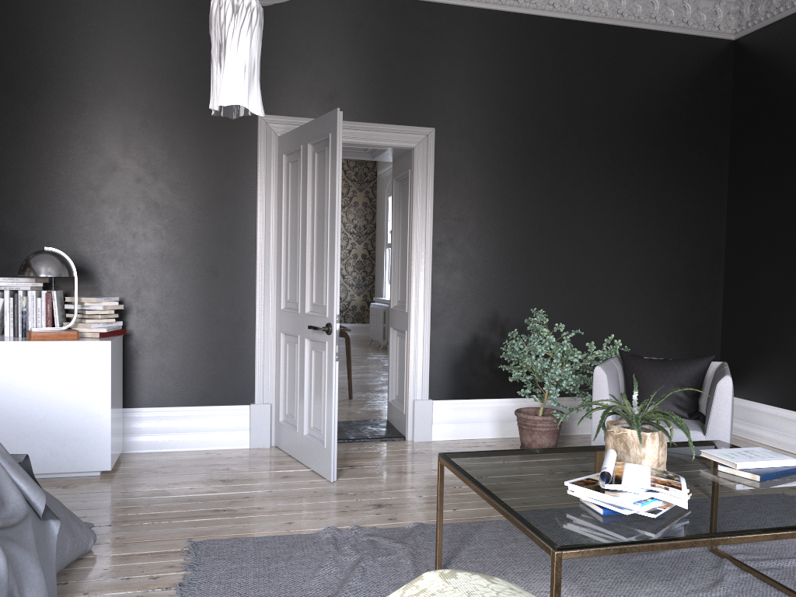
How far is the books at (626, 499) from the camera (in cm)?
234.8
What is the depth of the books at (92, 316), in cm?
475.2
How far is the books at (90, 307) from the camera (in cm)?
474.9
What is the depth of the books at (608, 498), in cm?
235.0
